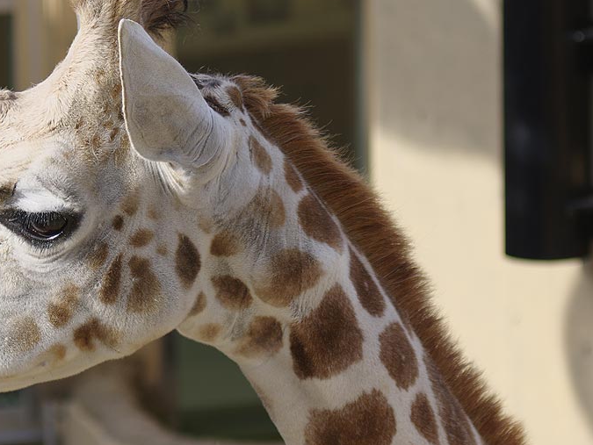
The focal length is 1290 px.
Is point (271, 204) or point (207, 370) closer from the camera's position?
point (271, 204)

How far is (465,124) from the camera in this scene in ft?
14.4

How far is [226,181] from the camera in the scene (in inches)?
75.9

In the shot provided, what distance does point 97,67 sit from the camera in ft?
6.38

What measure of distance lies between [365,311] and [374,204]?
0.20 m

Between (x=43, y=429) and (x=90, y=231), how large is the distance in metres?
6.33

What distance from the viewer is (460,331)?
14.5 ft

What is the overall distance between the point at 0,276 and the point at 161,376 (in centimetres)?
587

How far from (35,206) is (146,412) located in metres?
5.71

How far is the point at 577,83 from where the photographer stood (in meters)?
3.39

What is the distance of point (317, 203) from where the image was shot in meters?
2.06

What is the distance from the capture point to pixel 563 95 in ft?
11.1

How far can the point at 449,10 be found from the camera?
175 inches

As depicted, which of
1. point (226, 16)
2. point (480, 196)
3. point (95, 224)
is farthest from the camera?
point (226, 16)

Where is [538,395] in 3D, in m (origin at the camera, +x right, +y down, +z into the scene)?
(0.74, 0.53, 3.99)

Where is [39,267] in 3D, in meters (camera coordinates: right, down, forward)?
(-0.38, 0.07, 1.88)

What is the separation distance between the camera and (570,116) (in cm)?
339

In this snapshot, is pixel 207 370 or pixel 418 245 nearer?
pixel 418 245

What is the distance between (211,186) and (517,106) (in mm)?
1667

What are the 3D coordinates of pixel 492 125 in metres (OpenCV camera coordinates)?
(0.63, -0.31, 4.22)

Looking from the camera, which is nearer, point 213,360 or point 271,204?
point 271,204

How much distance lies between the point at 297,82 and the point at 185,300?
19.8 feet

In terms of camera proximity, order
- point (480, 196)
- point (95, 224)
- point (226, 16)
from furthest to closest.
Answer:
point (226, 16)
point (480, 196)
point (95, 224)
